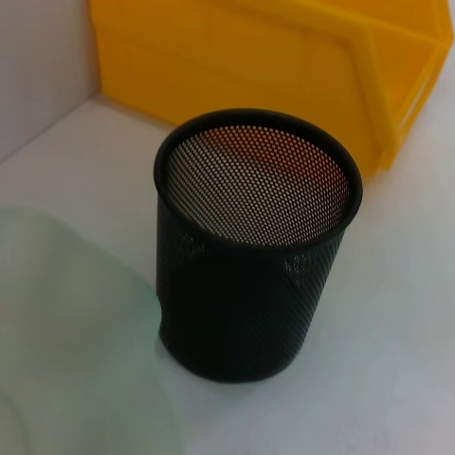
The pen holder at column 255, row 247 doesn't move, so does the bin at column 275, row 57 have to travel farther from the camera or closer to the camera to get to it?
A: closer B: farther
A: closer

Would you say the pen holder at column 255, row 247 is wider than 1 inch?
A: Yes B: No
A: Yes

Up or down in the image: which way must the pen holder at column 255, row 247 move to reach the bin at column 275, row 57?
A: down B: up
B: up

